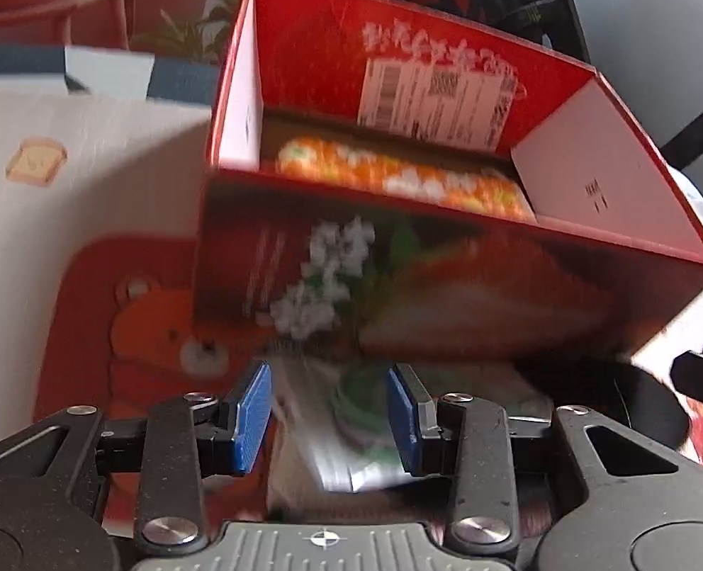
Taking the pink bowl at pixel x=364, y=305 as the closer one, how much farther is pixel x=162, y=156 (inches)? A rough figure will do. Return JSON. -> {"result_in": null}
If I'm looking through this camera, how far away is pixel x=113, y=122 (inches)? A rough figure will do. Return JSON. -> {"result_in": 15}
